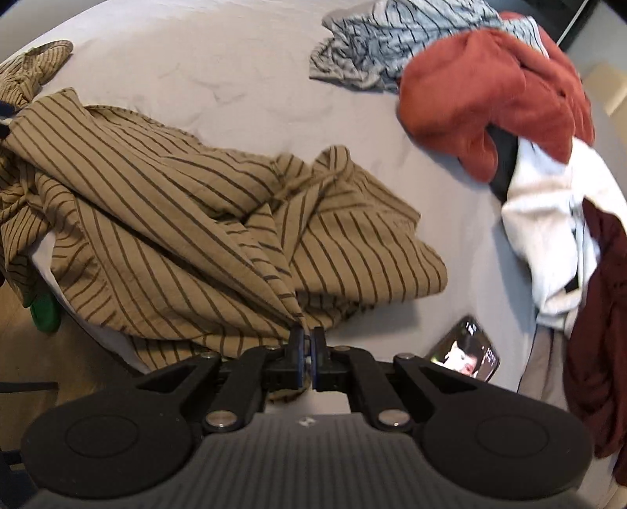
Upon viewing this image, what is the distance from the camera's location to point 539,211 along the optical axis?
32.1 cm

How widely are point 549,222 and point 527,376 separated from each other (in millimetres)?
201

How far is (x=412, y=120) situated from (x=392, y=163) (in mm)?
105

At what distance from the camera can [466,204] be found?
37.7cm

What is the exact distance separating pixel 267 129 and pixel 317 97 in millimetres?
126

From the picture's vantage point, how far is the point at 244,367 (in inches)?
3.06

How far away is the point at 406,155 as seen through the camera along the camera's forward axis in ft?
1.28

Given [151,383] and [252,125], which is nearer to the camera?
[151,383]

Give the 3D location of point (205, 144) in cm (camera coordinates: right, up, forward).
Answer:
(-12.4, 14.1, 31.3)

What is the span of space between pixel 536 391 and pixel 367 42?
63.9cm

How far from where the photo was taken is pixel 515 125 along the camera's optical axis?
0.34m

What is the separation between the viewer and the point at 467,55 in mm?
317

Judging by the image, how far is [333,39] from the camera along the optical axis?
0.48 m

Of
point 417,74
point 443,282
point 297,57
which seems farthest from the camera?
point 297,57

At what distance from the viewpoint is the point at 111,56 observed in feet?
1.21

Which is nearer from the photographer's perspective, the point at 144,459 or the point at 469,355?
the point at 144,459

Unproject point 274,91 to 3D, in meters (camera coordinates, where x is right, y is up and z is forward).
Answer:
(-0.053, 0.262, 0.389)

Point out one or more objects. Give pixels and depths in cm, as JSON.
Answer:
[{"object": "lit phone", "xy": [466, 352], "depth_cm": 26.9}]
